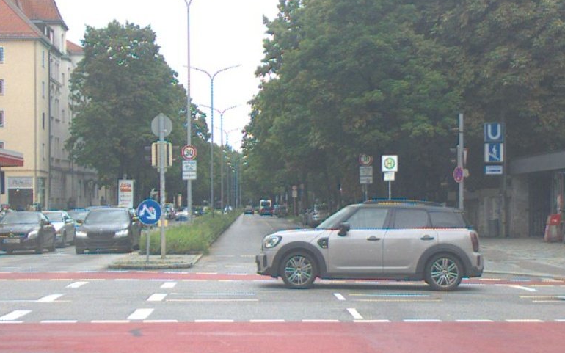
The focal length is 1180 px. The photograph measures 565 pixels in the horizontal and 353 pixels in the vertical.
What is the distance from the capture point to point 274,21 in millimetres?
74185

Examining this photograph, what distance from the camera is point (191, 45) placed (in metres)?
50.2

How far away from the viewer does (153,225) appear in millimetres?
28978

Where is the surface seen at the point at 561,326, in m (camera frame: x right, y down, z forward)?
(3.56, 1.82, 15.09)

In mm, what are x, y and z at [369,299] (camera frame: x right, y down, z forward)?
(1427, 1919, 19308)

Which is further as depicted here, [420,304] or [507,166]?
[507,166]

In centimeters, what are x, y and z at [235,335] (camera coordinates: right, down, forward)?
(-56, 180, 1405)

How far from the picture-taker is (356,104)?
1823 inches

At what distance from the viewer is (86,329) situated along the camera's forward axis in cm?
1484

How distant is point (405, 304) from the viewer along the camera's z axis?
18439 mm

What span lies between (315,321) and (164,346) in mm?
3277

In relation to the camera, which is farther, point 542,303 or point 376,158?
point 376,158

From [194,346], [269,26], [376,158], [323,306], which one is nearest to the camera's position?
[194,346]

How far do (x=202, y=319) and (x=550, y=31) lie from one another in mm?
32066

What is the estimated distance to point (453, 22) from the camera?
50647 millimetres

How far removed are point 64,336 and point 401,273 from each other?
9125mm

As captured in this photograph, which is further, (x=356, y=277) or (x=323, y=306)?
(x=356, y=277)

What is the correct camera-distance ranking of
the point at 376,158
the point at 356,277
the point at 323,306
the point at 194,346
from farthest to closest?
the point at 376,158 > the point at 356,277 > the point at 323,306 > the point at 194,346

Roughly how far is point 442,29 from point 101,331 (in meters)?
36.2

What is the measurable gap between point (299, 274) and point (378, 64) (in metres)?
26.9

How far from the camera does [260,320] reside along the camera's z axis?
625 inches

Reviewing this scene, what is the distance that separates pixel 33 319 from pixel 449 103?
105 ft

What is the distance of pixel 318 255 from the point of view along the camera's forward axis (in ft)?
71.2
